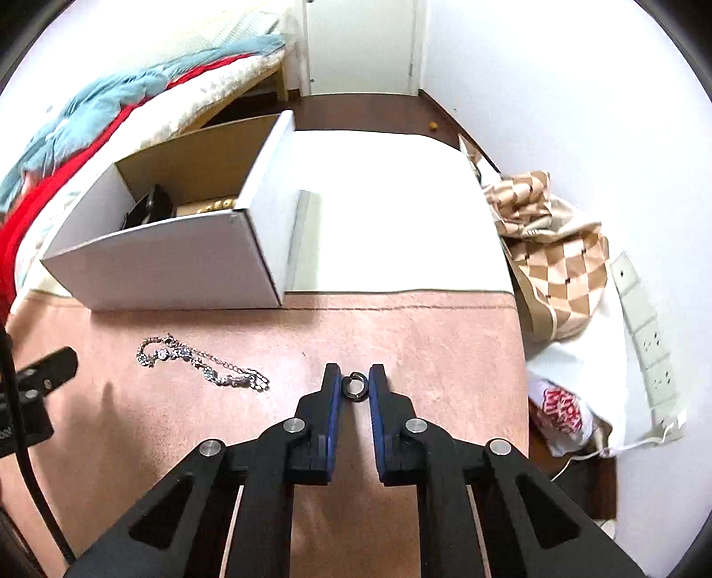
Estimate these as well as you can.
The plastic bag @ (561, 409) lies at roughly 35.7 centimeters from the camera.
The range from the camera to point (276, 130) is 12.9 centimeters.
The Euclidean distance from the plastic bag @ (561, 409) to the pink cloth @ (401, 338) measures 44.3 centimeters.
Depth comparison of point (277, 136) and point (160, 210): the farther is point (160, 210).
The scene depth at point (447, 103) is 129.2 centimeters.
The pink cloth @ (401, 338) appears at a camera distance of 14.1 centimeters.
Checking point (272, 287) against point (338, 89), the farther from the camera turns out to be point (338, 89).
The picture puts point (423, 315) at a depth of 14.9 centimeters.
